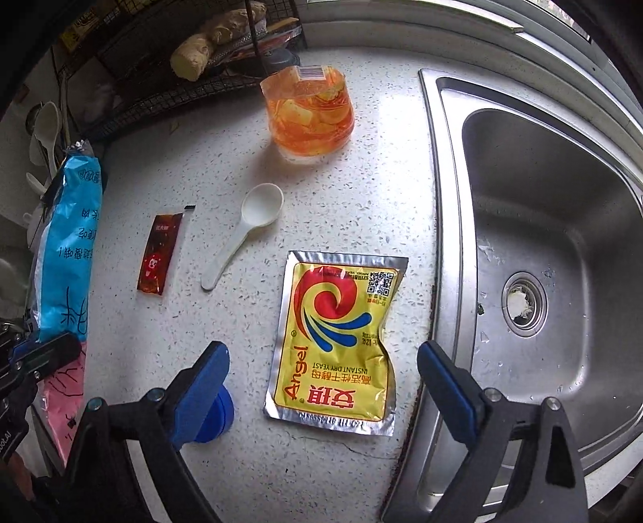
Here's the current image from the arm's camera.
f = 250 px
Can you tell how far the spot at pixel (x=433, y=231) is from the camera (centimeters)? No need to be exact. Use a full sentence. In camera coordinates, the spot at pixel (x=433, y=231) has a depth of 13 cm.
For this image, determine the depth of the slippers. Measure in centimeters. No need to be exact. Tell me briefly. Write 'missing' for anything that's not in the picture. missing
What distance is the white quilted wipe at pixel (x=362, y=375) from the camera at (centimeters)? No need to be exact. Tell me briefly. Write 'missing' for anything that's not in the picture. missing
Is a white plastic spoon visible? Return a boolean. true
Does the gap between the lens and the yellow yeast packet exceed 5.5 cm? Return a boolean. Write 'missing' for anything that's not in the picture. true
